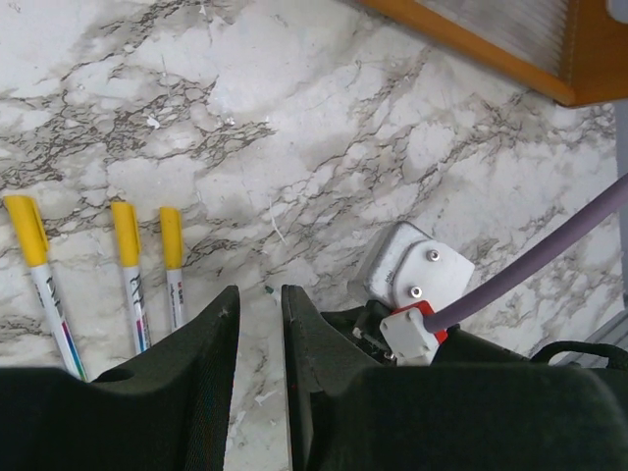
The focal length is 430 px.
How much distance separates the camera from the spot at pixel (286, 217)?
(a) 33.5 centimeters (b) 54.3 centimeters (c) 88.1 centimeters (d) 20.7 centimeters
(a) 33.5 centimeters
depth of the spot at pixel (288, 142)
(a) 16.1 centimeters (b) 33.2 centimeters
(b) 33.2 centimeters
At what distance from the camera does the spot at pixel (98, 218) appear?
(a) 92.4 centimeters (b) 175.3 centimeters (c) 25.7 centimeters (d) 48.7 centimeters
(c) 25.7 centimeters
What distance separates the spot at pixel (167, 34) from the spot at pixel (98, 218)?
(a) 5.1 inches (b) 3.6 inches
(a) 5.1 inches
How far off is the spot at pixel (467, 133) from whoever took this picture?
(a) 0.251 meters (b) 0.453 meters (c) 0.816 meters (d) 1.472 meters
(b) 0.453 meters
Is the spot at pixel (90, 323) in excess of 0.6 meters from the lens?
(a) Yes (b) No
(b) No
